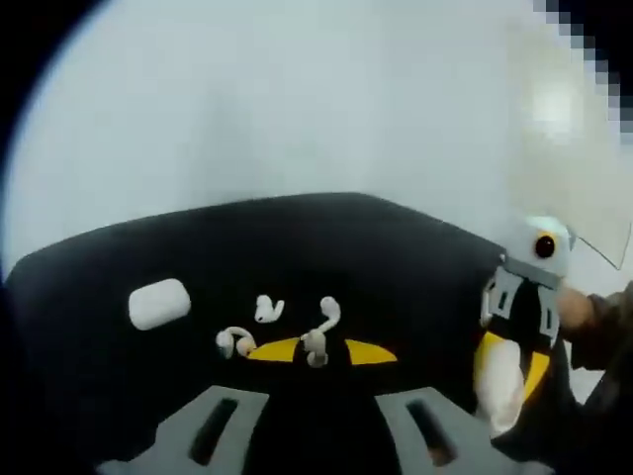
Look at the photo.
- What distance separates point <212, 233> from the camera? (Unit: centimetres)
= 29.0
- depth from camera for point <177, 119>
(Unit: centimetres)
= 28.8
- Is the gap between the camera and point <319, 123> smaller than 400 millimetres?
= no
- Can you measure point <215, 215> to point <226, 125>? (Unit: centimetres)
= 20.1
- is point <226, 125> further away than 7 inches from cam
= yes
